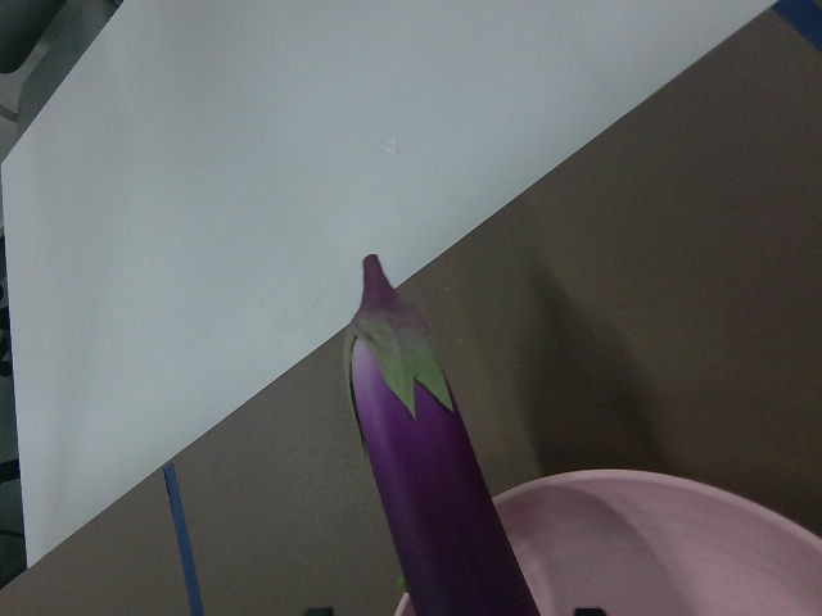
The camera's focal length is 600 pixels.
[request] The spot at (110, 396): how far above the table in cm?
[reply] Measured up from the table, the spot at (110, 396) is at 0 cm.
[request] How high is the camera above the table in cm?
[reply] The camera is 23 cm above the table.
